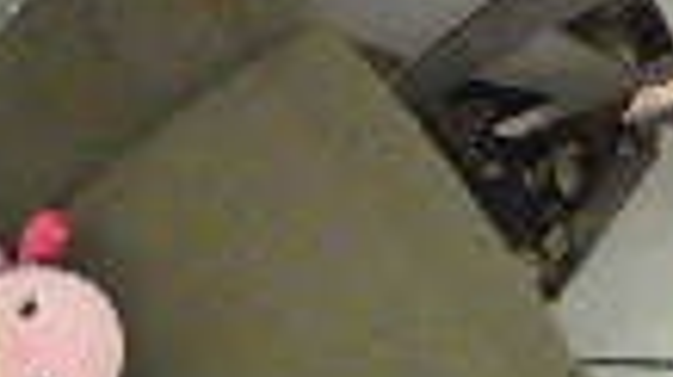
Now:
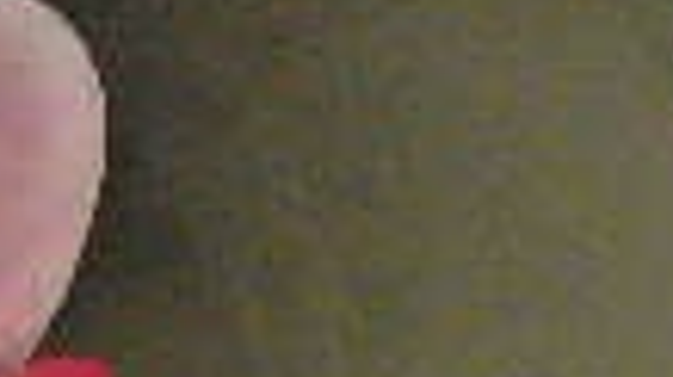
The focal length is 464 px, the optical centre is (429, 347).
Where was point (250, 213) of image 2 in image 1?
[181, 363]
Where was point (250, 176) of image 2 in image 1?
[181, 345]
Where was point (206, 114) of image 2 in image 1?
[159, 314]
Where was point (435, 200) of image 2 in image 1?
[275, 352]
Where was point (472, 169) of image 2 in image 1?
[296, 334]
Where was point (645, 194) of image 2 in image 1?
[413, 332]
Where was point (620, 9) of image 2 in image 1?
[399, 216]
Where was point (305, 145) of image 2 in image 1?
[207, 328]
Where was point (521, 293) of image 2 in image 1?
out of view
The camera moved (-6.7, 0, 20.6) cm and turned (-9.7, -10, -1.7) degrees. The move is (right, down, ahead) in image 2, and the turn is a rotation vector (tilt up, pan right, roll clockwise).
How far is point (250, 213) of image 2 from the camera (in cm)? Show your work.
In image 1: (181, 363)
Lens distortion: too large to triangulate
Estimated depth ≈ 17.4 cm
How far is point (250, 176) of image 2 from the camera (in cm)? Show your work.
In image 1: (181, 345)
Lens distortion: too large to triangulate
Estimated depth ≈ 17.2 cm
